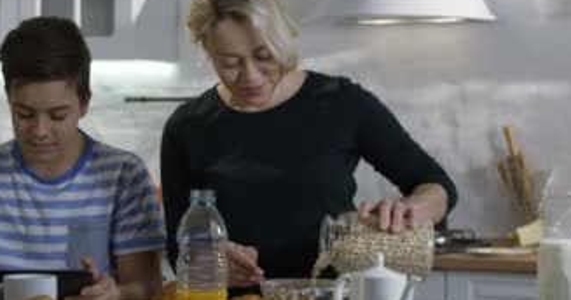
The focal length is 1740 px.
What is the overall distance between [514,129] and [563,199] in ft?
0.92

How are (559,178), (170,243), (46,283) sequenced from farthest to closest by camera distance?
(559,178)
(170,243)
(46,283)

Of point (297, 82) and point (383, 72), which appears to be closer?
point (297, 82)

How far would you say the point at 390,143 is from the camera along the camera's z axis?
350 cm

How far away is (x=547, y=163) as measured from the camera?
5.55 meters

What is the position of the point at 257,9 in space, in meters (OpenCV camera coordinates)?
(-0.05, -0.26, 3.27)

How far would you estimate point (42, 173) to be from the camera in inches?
123

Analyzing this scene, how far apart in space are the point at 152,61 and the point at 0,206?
2.91 meters

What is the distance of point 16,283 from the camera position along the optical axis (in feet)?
9.39

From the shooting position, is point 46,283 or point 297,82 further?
point 297,82

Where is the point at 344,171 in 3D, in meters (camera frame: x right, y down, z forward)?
(0.12, 0.04, 3.51)

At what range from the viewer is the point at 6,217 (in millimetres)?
3115

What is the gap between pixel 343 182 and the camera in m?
3.49

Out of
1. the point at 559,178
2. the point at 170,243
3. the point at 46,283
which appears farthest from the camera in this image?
the point at 559,178

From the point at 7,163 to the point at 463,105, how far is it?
2745 millimetres

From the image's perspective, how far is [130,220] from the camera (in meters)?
3.17

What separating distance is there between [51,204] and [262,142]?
53cm

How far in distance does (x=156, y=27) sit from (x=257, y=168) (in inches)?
97.9

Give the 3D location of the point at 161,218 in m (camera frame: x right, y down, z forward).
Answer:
(-0.23, 0.13, 3.21)

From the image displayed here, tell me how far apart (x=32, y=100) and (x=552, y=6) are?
9.39 feet

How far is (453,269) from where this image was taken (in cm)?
508

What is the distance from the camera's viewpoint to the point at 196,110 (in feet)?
11.5

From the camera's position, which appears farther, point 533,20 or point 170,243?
point 533,20
